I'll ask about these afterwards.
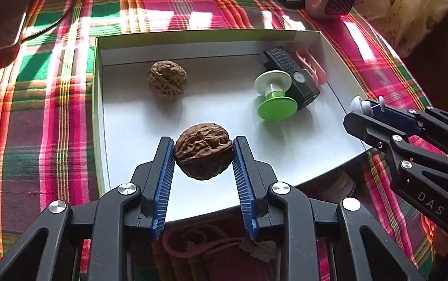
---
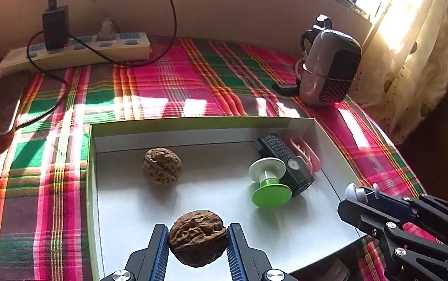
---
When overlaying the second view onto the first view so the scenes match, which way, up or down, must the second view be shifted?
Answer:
up
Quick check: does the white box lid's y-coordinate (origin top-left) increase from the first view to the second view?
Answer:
yes
